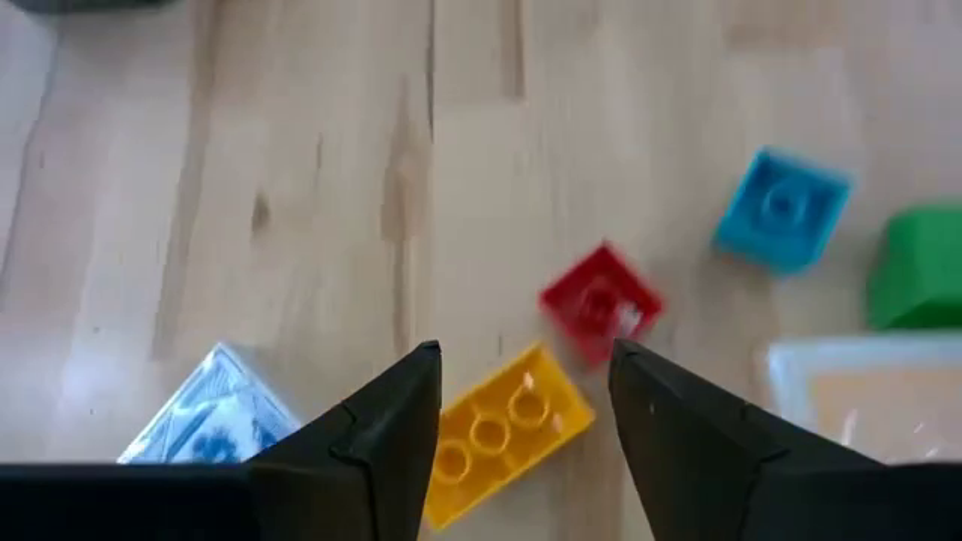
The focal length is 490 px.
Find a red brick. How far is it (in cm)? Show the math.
Position in the image: (600, 302)
Edge pixels: (563, 335), (638, 276)
Apparent span = sqrt((638 - 563)**2 + (335 - 276)**2) = 95 px
Actual span ~ 3.2 cm
Depth = focal length * actual span / apparent span = 490 * 3.2 / 95 = 16.5 cm
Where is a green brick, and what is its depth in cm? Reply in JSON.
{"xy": [919, 269], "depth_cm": 14.8}
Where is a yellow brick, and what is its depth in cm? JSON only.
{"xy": [496, 433], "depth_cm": 16.1}
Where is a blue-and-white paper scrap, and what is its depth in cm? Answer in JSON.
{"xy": [211, 404], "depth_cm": 18.4}
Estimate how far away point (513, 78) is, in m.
0.223
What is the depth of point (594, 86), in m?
0.215
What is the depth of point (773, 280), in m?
0.180
